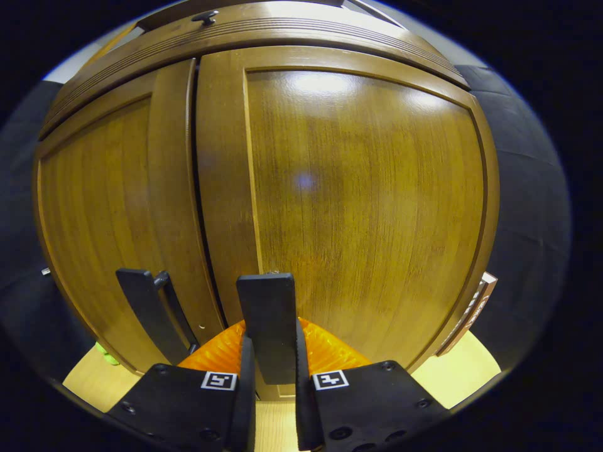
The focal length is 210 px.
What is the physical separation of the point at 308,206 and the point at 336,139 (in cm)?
5.2

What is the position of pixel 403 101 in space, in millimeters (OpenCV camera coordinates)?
(82, -105, 110)

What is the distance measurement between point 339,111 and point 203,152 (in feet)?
0.298

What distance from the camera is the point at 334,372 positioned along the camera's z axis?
6.2 cm

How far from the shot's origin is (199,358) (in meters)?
0.071

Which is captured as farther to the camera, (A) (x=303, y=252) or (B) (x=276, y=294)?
(A) (x=303, y=252)

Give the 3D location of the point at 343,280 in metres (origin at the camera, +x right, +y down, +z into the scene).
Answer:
(0.032, 0.045, 0.141)

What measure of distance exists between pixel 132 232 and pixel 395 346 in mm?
296

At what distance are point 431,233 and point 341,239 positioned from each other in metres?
0.081

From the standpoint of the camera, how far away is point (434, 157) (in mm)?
124

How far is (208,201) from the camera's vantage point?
111 mm

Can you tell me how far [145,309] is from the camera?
0.090 metres

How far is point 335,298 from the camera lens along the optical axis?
145mm

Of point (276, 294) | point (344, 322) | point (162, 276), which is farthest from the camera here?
point (344, 322)

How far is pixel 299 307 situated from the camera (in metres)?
0.145

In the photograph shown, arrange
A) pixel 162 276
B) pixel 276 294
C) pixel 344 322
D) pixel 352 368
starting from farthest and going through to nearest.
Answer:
1. pixel 344 322
2. pixel 162 276
3. pixel 276 294
4. pixel 352 368

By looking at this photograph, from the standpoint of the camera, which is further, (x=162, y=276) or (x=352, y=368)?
(x=162, y=276)

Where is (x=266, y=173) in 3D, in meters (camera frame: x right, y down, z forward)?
(-0.020, -0.036, 0.115)

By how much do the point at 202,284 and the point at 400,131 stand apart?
19.0 centimetres

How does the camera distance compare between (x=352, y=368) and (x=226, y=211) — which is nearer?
(x=352, y=368)

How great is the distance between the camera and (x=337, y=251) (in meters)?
0.134

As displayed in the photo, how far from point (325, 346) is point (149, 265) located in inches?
5.54

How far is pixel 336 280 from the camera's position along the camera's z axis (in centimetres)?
14.0
